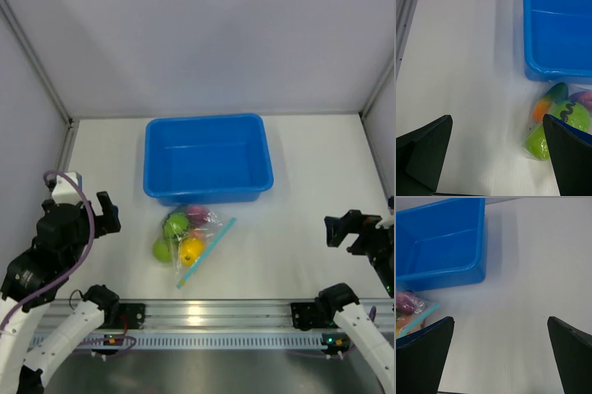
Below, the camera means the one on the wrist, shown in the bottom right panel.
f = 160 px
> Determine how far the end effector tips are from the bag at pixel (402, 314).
391 millimetres
